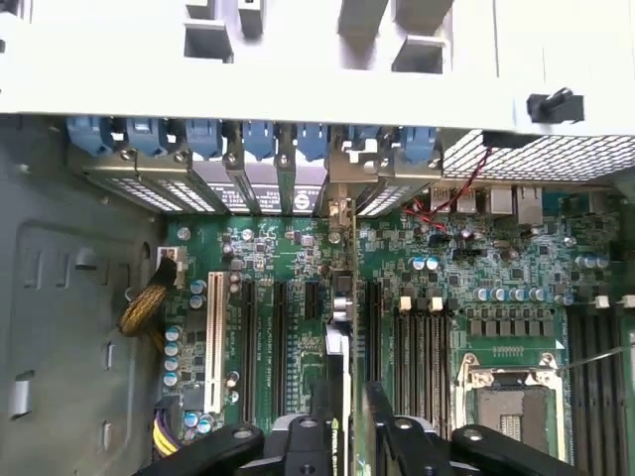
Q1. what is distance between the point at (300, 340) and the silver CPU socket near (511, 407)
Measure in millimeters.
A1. About 150 mm

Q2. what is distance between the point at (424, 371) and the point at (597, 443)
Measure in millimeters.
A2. About 132 mm

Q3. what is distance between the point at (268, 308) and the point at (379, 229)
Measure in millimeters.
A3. About 93 mm

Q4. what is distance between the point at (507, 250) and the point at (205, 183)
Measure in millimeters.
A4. About 208 mm

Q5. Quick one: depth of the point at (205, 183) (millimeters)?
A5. About 181 mm

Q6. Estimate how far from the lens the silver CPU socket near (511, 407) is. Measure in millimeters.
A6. About 262 mm

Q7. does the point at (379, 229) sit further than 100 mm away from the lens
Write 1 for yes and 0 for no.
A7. 1

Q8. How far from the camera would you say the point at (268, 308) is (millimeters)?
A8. About 258 mm

